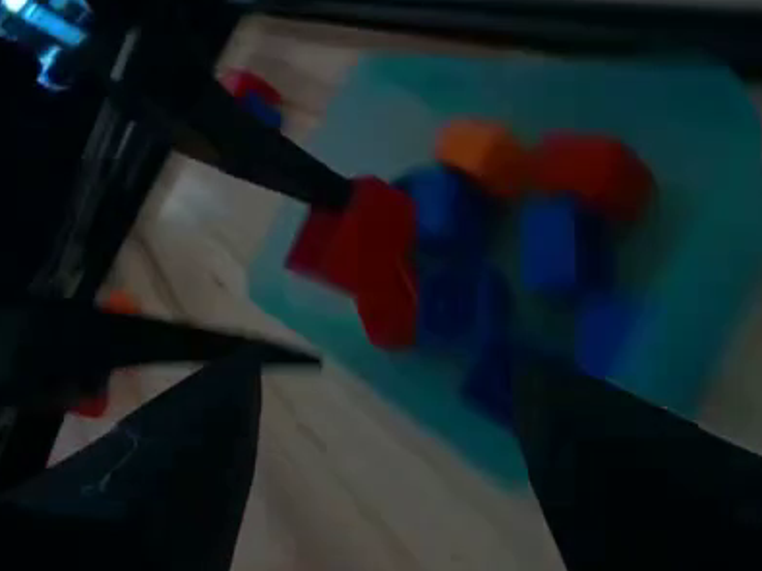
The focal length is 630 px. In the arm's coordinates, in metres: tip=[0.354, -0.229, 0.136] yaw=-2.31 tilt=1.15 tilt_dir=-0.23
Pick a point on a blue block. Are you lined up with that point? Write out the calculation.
Blue block: at (565, 237)
Spot straight below the gripper: (705, 490)
Error right in the picture ≈ -0.010 m
Error up in the picture ≈ 0.082 m
Picture right, in the arm's axes = (cos(yaw), sin(yaw)) = (cos(-2.31), sin(-2.31)) = (-0.674, -0.739)
Picture up, in the arm's axes = (-sin(yaw), cos(yaw)) = (0.739, -0.674)
Move = error right × picture right + error up × picture up = -0.010 × (-0.674, -0.739) + 0.082 × (0.739, -0.674) = (0.067, -0.048) m
New position = tip + move = (0.354, -0.229) + (0.067, -0.048) = (0.421, -0.277) m
Length of the move = √(0.067² + (-0.048)²) = 0.082 m
Lined up (within 0.02 m)? 0.082 ≥ 0.02, so no
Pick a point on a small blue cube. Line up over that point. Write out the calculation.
Small blue cube: at (457, 210)
Spot straight below the gripper: (705, 490)
Error right in the picture ≈ -0.055 m
Error up in the picture ≈ 0.119 m
Picture right, in the arm's axes = (cos(yaw), sin(yaw)) = (cos(-2.31), sin(-2.31)) = (-0.674, -0.739)
Picture up, in the arm's axes = (-sin(yaw), cos(yaw)) = (0.739, -0.674)
Move = error right × picture right + error up × picture up = -0.055 × (-0.674, -0.739) + 0.119 × (0.739, -0.674) = (0.125, -0.040) m
New position = tip + move = (0.354, -0.229) + (0.125, -0.040) = (0.479, -0.269) m
Length of the move = √(0.125² + (-0.040)²) = 0.131 m
Lined up before the move (within 0.02 m)? 0.131 ≥ 0.02, so no
